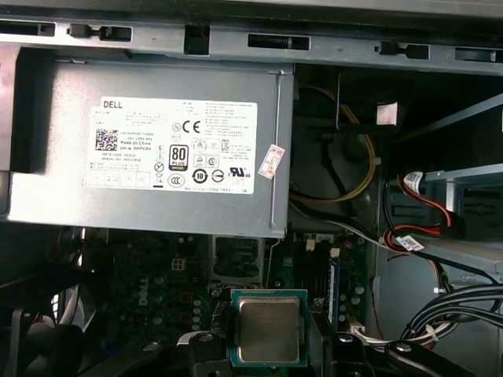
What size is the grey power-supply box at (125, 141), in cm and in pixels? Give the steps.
Actual size ≈ 11.9 cm
Edges: (34, 136), (289, 151)
Apparent size = √((289 − 34)² + (151 − 136)²) = 255 px
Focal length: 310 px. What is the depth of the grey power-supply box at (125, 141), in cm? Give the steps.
Depth = focal length × actual size ÷ apparent size = 310 × 11.9 ÷ 255 = 14.5 cm
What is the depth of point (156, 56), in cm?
14.4
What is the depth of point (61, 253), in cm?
21.6
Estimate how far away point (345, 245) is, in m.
0.280
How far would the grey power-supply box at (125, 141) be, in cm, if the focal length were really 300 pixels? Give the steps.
Depth = focal length × actual size ÷ apparent size = 300 × 11.9 ÷ 255 = 14.0 cm
